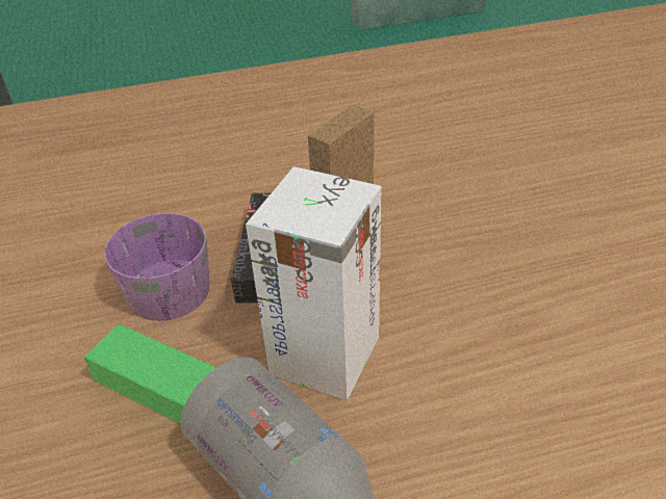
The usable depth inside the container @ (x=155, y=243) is 3.9 centimetres.
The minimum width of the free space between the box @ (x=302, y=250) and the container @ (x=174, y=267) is 6.6 centimetres.
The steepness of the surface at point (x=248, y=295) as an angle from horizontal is 90 deg.
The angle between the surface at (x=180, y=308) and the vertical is 7 deg.
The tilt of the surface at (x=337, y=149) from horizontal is 90 deg.
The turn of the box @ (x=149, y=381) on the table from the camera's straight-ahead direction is 59 deg.
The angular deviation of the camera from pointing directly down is 49 deg.
